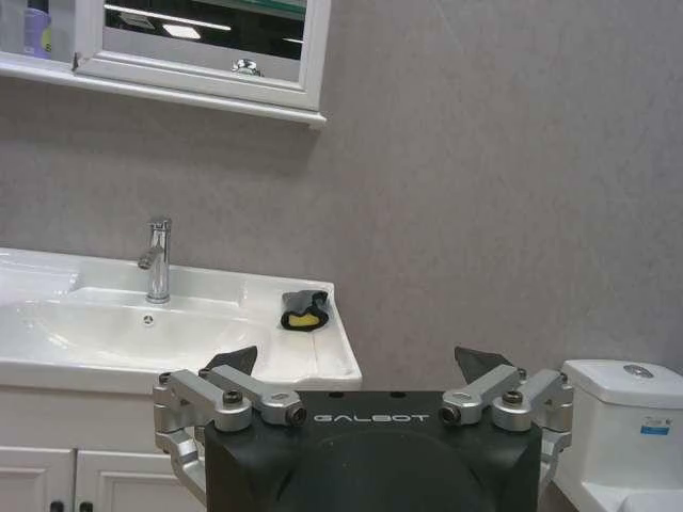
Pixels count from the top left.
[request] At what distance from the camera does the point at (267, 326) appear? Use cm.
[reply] Estimated at 87.6 centimeters.
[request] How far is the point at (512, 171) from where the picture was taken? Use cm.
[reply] Around 103.6 centimeters.
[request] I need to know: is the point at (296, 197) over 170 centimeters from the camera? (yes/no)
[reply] No
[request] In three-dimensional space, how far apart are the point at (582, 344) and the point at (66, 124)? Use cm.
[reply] Roughly 140.5 centimeters.
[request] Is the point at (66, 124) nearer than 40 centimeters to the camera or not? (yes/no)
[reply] No
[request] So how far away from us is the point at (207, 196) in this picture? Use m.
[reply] Its depth is about 0.969 meters.
